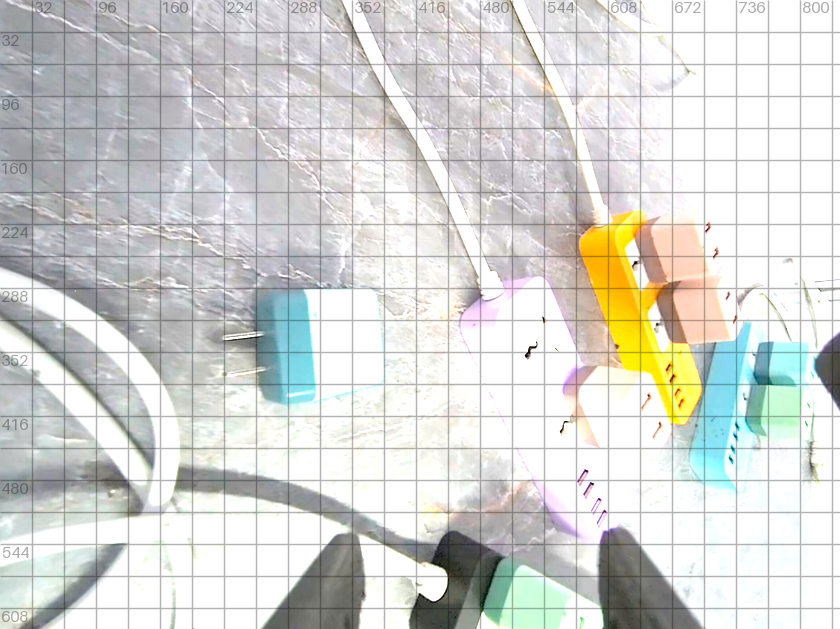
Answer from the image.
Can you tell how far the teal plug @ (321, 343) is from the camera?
approx. 7.2 inches
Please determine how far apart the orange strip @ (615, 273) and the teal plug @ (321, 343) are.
approx. 8.7 inches
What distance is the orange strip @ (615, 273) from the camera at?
approx. 12.9 inches
